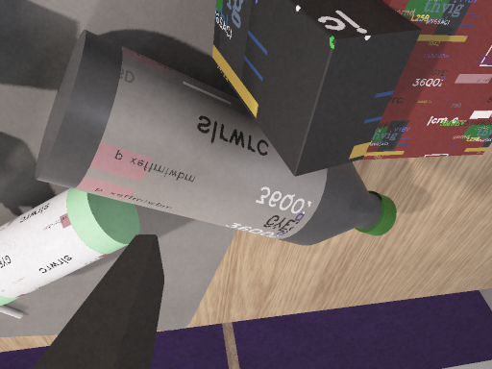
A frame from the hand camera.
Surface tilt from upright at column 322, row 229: 84°
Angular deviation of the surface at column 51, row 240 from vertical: 48°
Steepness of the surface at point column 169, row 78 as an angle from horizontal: 90°
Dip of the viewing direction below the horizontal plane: 41°
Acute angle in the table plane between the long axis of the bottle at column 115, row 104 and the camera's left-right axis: 34°
